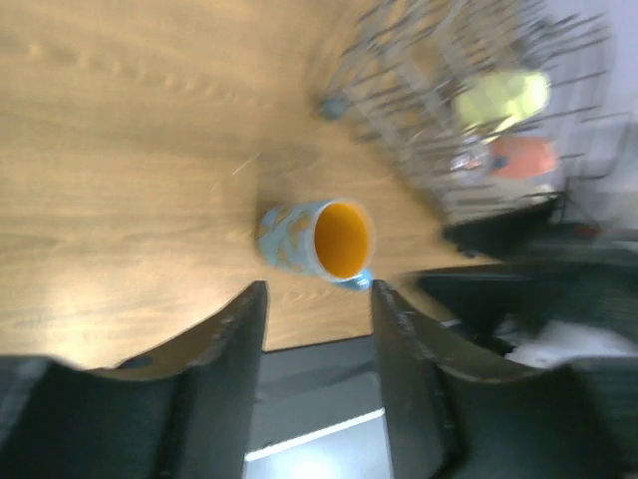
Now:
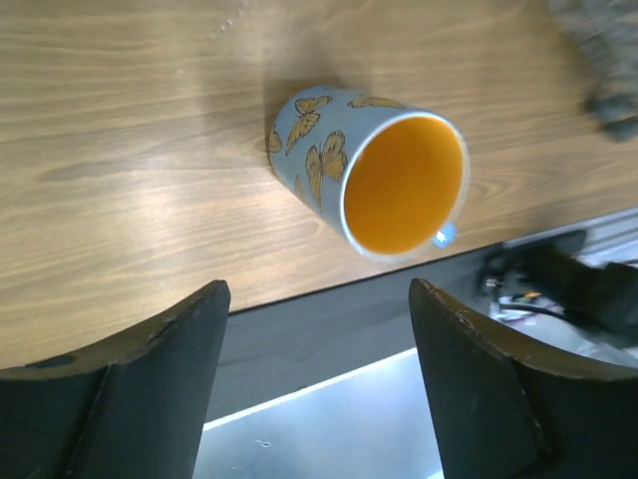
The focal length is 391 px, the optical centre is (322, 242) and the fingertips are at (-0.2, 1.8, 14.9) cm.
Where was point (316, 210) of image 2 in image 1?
[293, 259]
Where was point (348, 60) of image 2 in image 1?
[302, 193]
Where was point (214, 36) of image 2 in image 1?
[233, 174]
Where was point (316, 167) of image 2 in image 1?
[294, 229]
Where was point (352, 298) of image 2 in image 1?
[305, 360]
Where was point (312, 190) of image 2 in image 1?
[292, 243]
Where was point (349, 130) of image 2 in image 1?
[310, 209]
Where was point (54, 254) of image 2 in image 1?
[116, 291]
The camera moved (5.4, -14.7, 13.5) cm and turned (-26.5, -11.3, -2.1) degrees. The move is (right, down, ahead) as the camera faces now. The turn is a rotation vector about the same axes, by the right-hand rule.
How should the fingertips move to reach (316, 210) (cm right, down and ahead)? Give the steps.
In image 1: (293, 259)
Lens distortion: small
Corrected for the turn = (293, 259) rotated by (26.5, 11.3, 2.1) degrees = (376, 67)
Parallax in y = 67 - 210 = -143 px
Pixels from centre = 67 - 242 = -175 px
Depth = (focal length * move down - pixels from centre * move ahead) / parallax = (391 * (-14.7) - (-175) * 13.5) / (-143) = (-5747.7 - (-2362.5)) / (-143) = -3385.2 / (-143) = 23.7 cm
Right of the camera = (x - centre x) * depth / focal length = (316 - 322) * 23.7 / 391 = -0.4 cm
Down from the camera = (y - centre y) * depth / focal length = (210 - 242) * 23.7 / 391 = -1.9 cm
From the fingertips = (right, down, depth) - fingertips = (-0.4, -1.9, 23.7) - (-0.2, 1.8, 14.9) = (-0.2, -3.7, 8.8) cm
Would the fingertips close on that exact spot? no
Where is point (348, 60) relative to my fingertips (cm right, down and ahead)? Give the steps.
In image 1: (302, 193)
Lens distortion: small
Corrected for the turn = (302, 193) rotated by (26.5, 11.3, 2.1) degrees = (391, -20)
Parallax in y = -20 - 60 = -80 px
Pixels from centre = -20 - 242 = -262 px
Depth = (focal length * move down - pixels from centre * move ahead) / parallax = (391 * (-14.7) - (-262) * 13.5) / (-80) = (-5747.7 - (-3537)) / (-80) = -2210.7 / (-80) = 27.6 cm
Right of the camera ~ 1.8 cm
Down from the camera ~ -13.0 cm
From the fingertips = (right, down, depth) - fingertips = (1.8, -13.0, 27.6) - (-0.2, 1.8, 14.9) = (2.0, -14.8, 12.7) cm
Would the fingertips close on that exact spot? no
